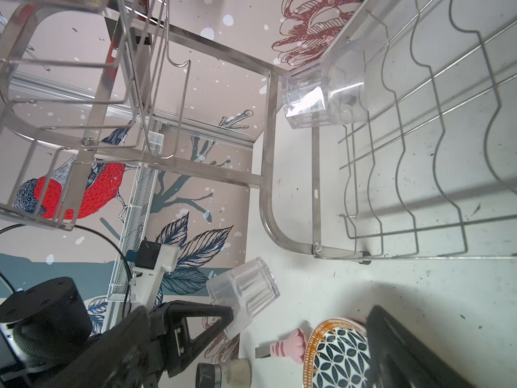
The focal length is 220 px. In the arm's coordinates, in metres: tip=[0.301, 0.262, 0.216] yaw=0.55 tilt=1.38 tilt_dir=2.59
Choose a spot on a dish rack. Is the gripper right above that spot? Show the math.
Dish rack: at (447, 56)
Spot straight below the gripper: (509, 329)
Error right in the image: about 0.074 m, after correcting for the viewing angle (in raw pixels, the point is left of the landing spot)
Error up in the image: about 0.224 m
Image right, in the arm's axes = (cos(yaw), sin(yaw)) = (cos(0.55), sin(0.55)) = (0.853, 0.523)
Image up, in the arm's axes = (-sin(yaw), cos(yaw)) = (-0.523, 0.853)
Move = error right * image right + error up * image up = 0.074 * (0.853, 0.523) + 0.224 * (-0.523, 0.853) = (-0.054, 0.230) m
New position = tip + move = (0.301, 0.262) + (-0.054, 0.230) = (0.247, 0.492) m
Length of the move = sqrt((-0.054)^2 + 0.230^2) = 0.236 m
Lined up (within 0.02 m)? 0.236 >= 0.02, so no
